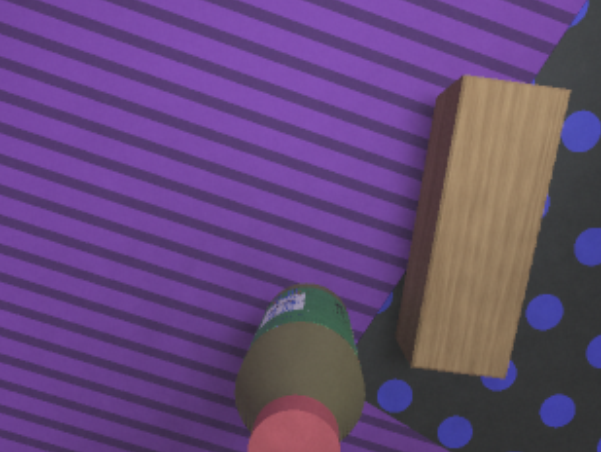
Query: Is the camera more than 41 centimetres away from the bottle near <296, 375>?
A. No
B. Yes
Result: A. No
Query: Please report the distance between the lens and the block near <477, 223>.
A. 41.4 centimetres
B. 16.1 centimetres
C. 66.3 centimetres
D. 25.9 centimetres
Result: D. 25.9 centimetres
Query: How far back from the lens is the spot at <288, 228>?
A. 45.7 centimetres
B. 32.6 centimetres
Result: B. 32.6 centimetres
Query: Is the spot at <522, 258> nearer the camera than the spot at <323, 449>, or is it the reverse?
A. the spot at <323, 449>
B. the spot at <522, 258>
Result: A. the spot at <323, 449>
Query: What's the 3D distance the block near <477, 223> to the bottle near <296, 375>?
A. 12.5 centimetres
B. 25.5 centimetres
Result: A. 12.5 centimetres
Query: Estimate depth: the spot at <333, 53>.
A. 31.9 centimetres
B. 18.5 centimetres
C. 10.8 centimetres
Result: A. 31.9 centimetres
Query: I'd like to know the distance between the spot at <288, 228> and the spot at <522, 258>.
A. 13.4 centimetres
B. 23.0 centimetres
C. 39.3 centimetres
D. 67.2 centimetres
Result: A. 13.4 centimetres
